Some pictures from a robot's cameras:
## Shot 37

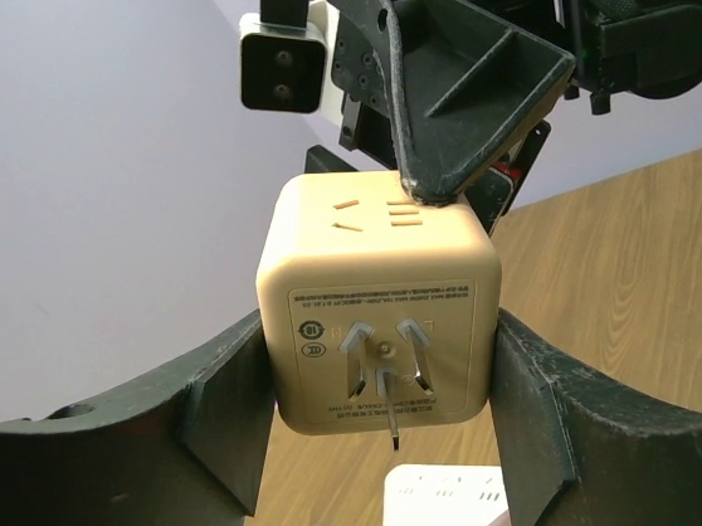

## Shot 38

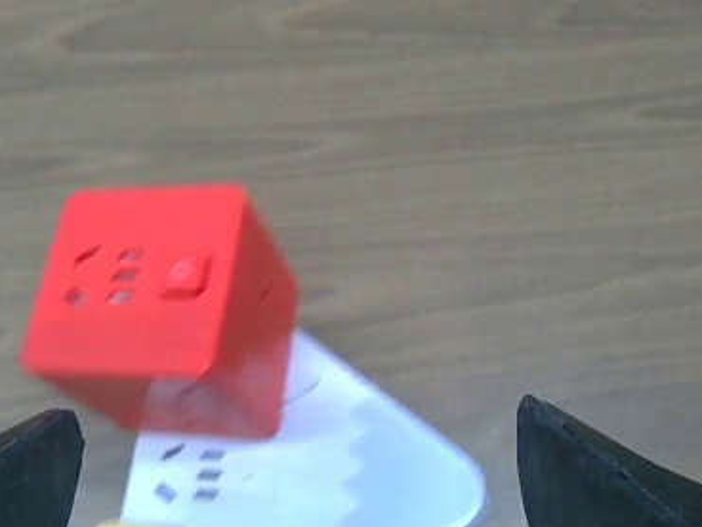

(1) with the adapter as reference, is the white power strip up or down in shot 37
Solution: Down
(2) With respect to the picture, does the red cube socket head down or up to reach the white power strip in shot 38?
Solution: Down
